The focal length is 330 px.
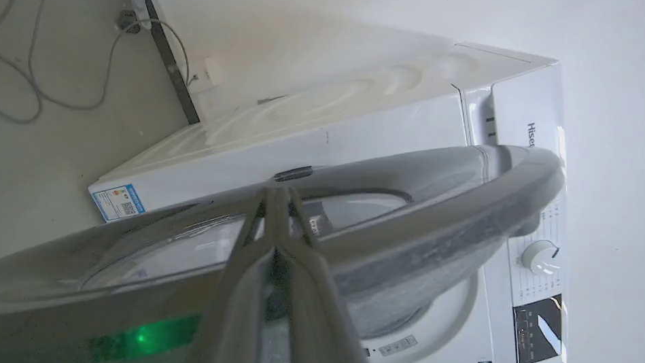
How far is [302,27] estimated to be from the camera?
101.0cm

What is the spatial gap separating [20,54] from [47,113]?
4.95 inches

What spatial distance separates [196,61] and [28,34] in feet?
1.73

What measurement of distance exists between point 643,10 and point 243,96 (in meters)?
1.07

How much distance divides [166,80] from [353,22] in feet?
2.01

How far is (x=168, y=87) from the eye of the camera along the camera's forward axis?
103.5 cm

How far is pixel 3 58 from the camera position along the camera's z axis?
54.6 centimetres

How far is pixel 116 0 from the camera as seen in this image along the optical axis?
86.8cm

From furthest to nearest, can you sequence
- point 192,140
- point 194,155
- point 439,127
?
point 192,140 → point 194,155 → point 439,127

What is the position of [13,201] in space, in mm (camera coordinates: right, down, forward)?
(-557, 37, 528)

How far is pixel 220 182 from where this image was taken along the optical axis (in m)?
0.60

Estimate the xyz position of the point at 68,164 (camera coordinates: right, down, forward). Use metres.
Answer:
(-0.542, -0.035, 0.644)

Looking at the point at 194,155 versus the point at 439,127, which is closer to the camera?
the point at 439,127

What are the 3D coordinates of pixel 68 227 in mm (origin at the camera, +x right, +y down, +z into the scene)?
(-521, 96, 622)

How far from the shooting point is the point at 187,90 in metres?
1.10

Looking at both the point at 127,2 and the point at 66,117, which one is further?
the point at 127,2

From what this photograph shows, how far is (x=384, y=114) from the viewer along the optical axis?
0.53 meters

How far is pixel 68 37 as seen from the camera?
27.39 inches

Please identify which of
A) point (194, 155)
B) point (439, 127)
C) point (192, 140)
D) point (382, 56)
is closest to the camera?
point (439, 127)

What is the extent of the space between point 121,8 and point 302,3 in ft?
1.75

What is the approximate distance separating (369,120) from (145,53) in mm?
800

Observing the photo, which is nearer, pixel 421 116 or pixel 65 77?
pixel 421 116

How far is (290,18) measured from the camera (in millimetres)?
1005
